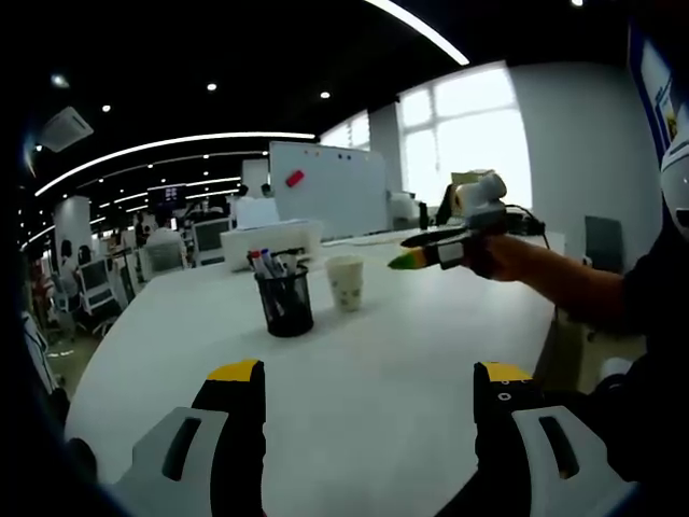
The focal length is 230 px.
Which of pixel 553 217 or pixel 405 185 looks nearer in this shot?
pixel 553 217

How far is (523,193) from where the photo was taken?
180.8 cm

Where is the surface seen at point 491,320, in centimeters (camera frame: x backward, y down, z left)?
(-32.5, 10.1, -21.1)

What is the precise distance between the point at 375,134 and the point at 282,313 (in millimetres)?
3587

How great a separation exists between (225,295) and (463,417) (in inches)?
23.38

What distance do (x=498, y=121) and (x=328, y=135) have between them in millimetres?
3554

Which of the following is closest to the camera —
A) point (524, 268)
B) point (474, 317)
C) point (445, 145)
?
point (524, 268)

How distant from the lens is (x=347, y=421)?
17.3cm

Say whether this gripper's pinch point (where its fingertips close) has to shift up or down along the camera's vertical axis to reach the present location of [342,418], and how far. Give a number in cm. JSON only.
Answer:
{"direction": "down", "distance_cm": 10.1}

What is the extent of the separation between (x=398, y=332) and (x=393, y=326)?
0.72 inches

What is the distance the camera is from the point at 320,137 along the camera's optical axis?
450.0 cm

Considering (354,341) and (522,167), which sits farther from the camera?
(522,167)

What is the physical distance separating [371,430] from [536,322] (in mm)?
310

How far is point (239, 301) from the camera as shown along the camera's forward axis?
486 millimetres

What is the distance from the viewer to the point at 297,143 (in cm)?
117.3

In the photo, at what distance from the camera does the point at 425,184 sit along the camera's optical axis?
109.72 inches

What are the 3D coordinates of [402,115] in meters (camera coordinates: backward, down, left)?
(-2.786, -2.087, -0.550)

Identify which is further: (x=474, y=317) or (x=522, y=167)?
(x=522, y=167)

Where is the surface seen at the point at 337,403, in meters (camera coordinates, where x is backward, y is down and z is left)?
(-0.197, 0.147, 0.027)

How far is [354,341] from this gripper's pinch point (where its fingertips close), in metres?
0.202

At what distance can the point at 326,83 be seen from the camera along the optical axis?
103.27 inches

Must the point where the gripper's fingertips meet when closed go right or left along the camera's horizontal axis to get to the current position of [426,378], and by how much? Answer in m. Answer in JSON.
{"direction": "right", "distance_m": 0.073}

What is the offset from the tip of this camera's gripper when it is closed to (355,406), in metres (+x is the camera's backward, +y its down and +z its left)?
(-0.068, 0.096, 0.006)

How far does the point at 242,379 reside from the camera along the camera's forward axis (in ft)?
0.271

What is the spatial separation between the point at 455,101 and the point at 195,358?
3.077 meters

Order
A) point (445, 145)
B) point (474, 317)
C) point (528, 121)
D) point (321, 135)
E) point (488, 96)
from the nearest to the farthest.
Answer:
point (474, 317) → point (528, 121) → point (488, 96) → point (445, 145) → point (321, 135)

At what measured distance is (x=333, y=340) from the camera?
320mm
